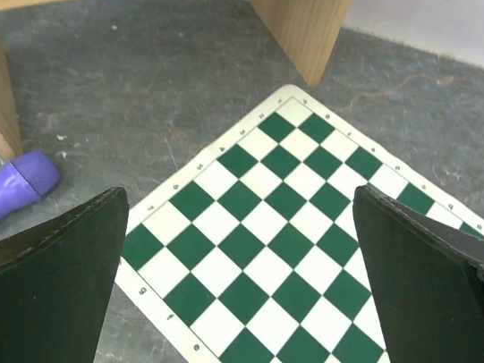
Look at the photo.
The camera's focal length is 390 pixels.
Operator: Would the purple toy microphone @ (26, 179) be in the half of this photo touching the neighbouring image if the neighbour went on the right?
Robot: no
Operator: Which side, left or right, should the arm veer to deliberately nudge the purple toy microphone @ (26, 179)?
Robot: left
